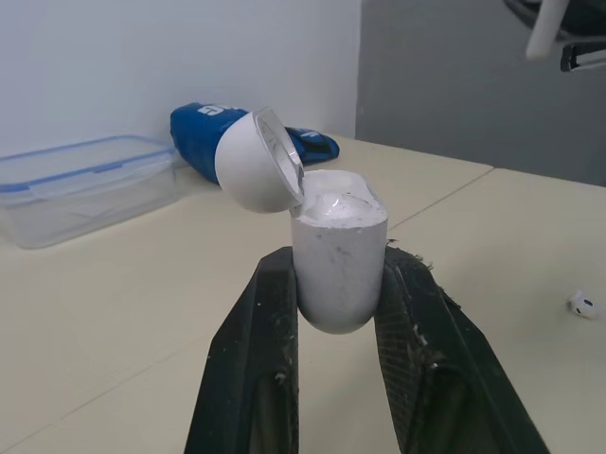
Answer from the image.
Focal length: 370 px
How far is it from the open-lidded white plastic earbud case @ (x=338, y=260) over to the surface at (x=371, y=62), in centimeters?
92.9 cm

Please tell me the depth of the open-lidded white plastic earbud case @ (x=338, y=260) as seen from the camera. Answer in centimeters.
Looks like 7.3 cm.

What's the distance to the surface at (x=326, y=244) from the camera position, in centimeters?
Maybe 7.3 cm.

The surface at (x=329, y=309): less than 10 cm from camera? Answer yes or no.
yes

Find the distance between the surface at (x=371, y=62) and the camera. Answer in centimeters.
It's roughly 89.3 cm from the lens.

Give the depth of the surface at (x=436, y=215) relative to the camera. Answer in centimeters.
I'd estimate 47.4 cm.

